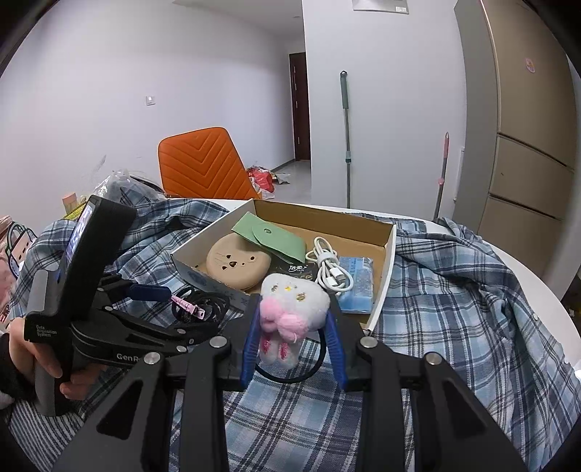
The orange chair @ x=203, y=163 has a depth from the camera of 87.4 cm.
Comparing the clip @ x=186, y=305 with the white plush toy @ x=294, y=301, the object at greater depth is the clip.
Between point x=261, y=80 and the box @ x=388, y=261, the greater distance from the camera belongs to point x=261, y=80.
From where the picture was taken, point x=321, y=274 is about 23.5 cm away.
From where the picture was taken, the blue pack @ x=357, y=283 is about 21.5 cm away.
